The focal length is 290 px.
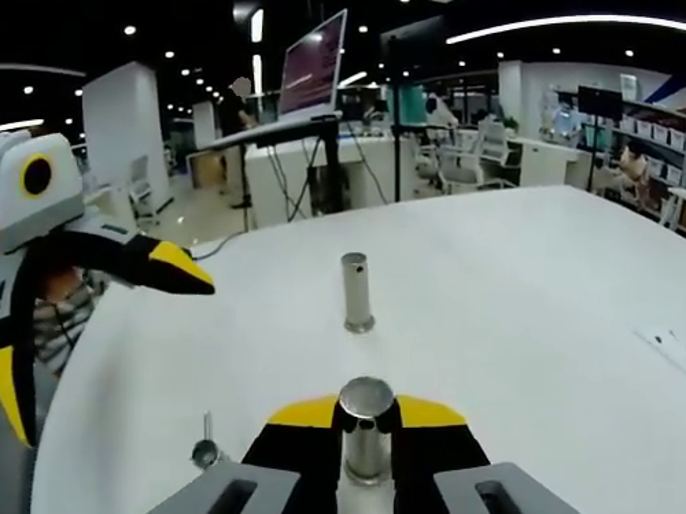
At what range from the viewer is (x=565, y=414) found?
0.426 feet

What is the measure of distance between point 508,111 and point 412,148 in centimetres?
448.6

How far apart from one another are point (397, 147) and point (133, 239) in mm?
1819

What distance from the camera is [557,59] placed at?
3339 millimetres

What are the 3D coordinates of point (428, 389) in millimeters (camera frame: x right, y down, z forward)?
(57, 90, 176)

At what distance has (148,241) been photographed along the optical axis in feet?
0.525

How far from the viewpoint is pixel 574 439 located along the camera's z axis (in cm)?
11.1

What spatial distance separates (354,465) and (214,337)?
0.585ft

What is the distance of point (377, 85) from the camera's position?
4515 millimetres

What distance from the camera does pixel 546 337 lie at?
19.8 centimetres

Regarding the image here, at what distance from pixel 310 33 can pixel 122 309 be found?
2.387 ft

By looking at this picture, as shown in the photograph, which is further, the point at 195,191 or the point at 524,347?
the point at 195,191

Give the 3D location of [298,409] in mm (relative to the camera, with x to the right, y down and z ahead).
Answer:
(-16, 53, 90)

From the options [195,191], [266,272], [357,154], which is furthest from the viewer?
[195,191]

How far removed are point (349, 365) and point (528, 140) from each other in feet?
13.328

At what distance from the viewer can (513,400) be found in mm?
153

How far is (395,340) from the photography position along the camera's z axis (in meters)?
0.224

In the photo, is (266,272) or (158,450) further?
(266,272)

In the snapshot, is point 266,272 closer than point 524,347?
No

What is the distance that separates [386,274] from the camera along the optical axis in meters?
0.318

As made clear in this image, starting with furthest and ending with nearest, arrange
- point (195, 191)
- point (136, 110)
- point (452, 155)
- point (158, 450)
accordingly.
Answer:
point (195, 191)
point (136, 110)
point (452, 155)
point (158, 450)

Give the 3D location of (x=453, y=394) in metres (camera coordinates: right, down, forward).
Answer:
(0.073, 0.092, 0.169)

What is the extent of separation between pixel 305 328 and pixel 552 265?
31.1 cm
